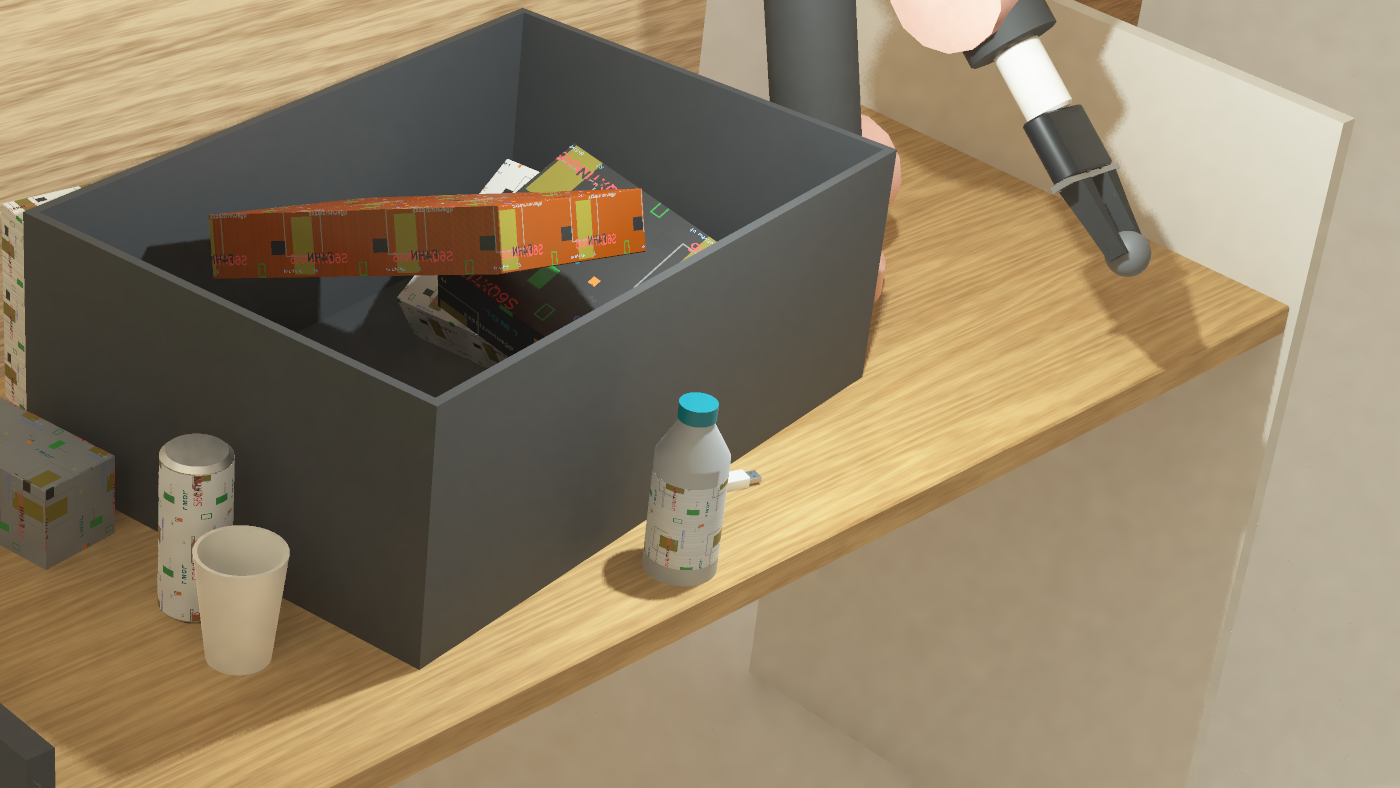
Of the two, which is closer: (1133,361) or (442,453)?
(442,453)

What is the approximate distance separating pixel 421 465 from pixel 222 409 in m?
0.19

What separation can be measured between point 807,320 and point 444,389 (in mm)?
311

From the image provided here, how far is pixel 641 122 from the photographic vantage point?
2489mm

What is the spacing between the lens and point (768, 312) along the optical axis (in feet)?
7.43

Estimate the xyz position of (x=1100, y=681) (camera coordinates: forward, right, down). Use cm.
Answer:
(298.1, 42.5, 30.5)

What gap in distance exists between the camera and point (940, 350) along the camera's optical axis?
2.52m

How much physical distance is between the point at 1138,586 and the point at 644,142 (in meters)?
0.77

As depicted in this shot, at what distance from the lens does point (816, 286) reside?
2.32 meters

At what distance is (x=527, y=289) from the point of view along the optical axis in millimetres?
2269

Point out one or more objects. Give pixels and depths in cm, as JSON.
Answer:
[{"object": "can", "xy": [190, 514], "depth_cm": 198.4}, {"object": "cup", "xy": [239, 595], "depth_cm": 194.4}]

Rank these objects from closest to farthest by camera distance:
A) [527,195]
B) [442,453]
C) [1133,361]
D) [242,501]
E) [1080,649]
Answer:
[442,453], [242,501], [527,195], [1133,361], [1080,649]

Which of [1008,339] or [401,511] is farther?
[1008,339]

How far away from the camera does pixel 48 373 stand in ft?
7.03

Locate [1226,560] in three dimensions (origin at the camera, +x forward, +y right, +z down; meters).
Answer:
(2.812, 0.527, 0.167)

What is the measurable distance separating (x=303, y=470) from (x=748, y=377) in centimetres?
42.5

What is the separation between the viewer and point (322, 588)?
2045 millimetres

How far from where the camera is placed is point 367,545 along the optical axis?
2.00 m
